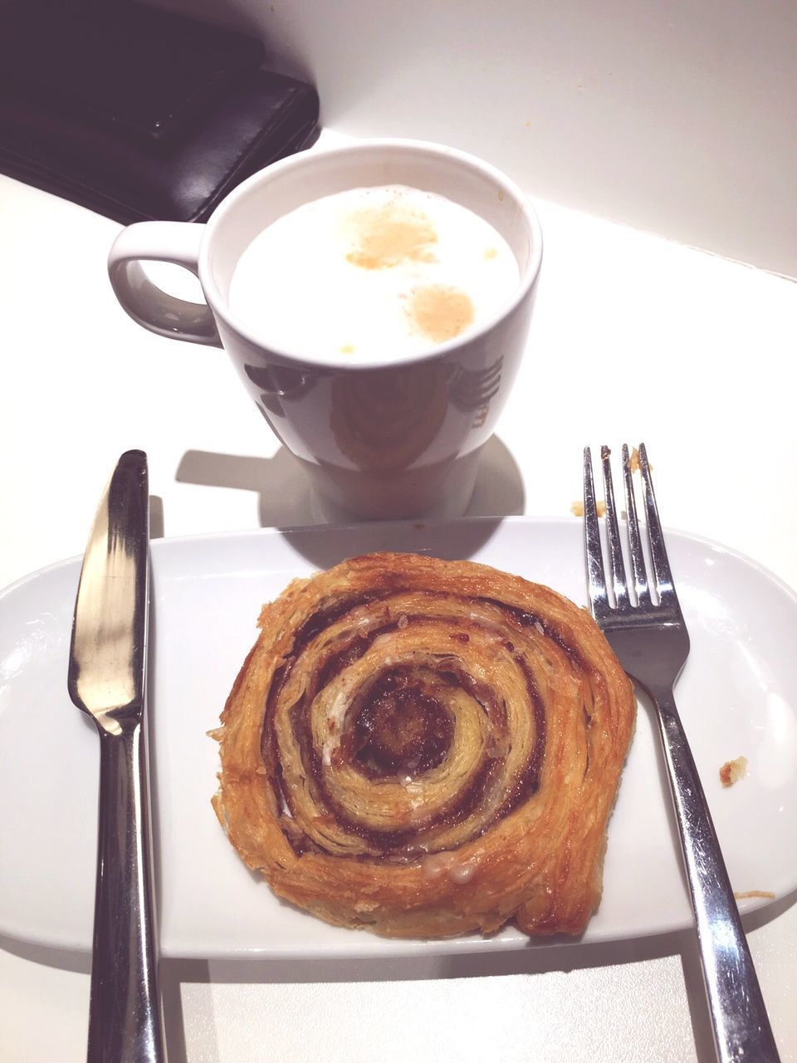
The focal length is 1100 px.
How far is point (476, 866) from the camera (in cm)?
26.0
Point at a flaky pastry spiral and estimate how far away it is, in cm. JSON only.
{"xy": [427, 748], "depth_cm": 27.8}
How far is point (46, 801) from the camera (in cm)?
28.6
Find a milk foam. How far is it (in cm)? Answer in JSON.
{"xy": [372, 274], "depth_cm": 30.5}
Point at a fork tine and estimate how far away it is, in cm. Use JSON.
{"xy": [592, 542], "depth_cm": 31.5}
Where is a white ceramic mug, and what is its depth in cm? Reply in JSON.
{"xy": [354, 399], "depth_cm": 27.3}
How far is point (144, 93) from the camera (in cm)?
42.0
